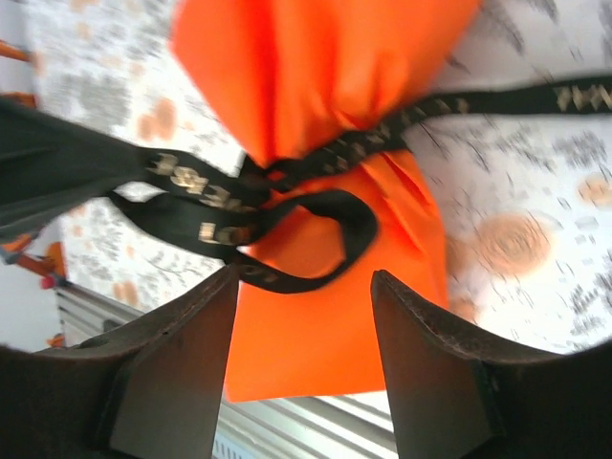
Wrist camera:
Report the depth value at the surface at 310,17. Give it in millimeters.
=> around 205 mm
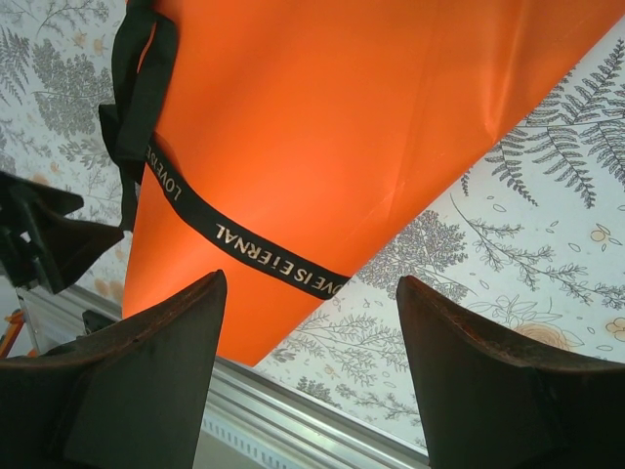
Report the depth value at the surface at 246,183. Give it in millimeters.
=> around 268 mm
